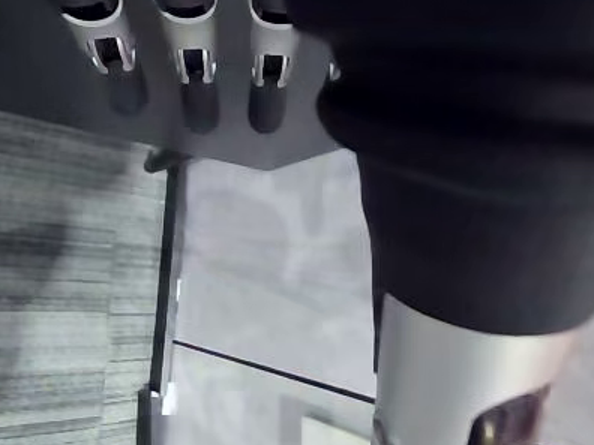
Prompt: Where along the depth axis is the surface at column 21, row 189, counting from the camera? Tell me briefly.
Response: Estimated at 58.5cm.

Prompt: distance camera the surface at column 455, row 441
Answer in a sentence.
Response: That's 9.8cm.

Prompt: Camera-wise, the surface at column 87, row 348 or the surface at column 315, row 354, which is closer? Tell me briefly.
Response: The surface at column 315, row 354.

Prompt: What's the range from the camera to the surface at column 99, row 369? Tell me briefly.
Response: Looks like 64.9cm.

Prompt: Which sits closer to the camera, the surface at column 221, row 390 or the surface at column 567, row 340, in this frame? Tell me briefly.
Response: the surface at column 567, row 340

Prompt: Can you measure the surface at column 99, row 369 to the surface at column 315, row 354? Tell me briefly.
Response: About 35.7cm apart.

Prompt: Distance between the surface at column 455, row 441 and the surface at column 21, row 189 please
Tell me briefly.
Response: 63.3cm or so.

